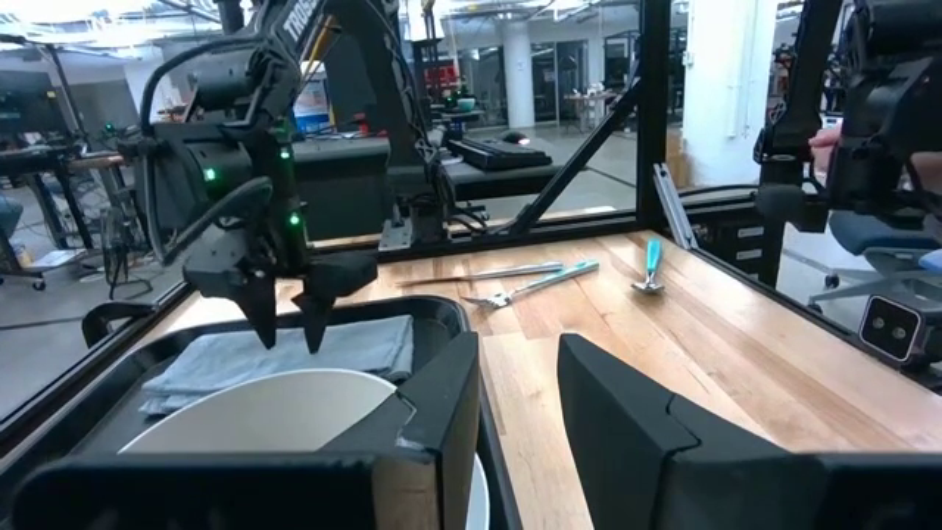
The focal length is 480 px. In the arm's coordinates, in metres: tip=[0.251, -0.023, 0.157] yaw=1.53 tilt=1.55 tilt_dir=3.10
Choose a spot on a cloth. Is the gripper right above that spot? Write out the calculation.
Cloth: at (280, 358)
Going straight down, the gripper lands: below the image
Offset right in the image ≈ -0.221 m
Offset up in the image ≈ 0.313 m
Image right, in the arm's axes = (cos(yaw), sin(yaw)) = (cos(1.53), sin(1.53)) = (0.041, 0.999)
Image up, in the arm's axes = (-sin(yaw), cos(yaw)) = (-0.999, 0.041)
Move = offset right · image right + offset up · image up = -0.221 · (0.041, 0.999) + 0.313 · (-0.999, 0.041) = (-0.322, -0.208) m
New position = tip + move = (0.251, -0.023) + (-0.322, -0.208) = (-0.071, -0.231) m
Length of the move = √((-0.322)² + (-0.208)²) = 0.383 m
Lined up (within 0.02 m)? 0.383 ≥ 0.02, so no
